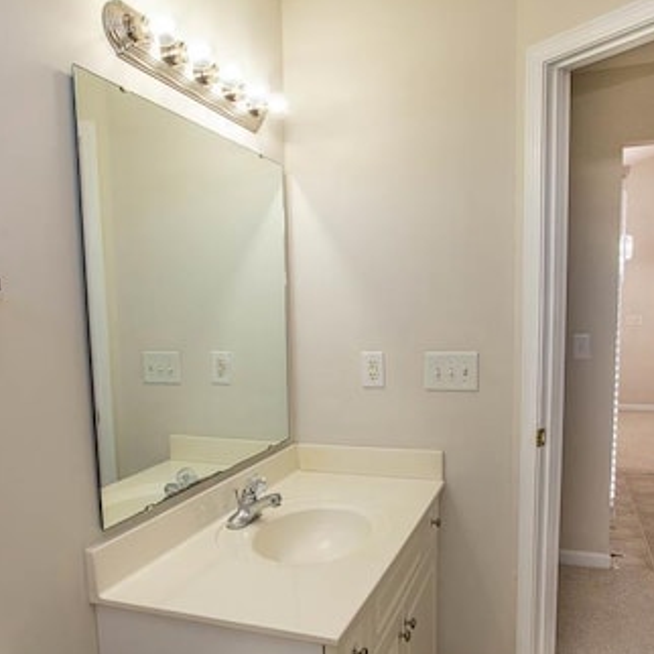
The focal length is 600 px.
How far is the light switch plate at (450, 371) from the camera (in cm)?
200.2
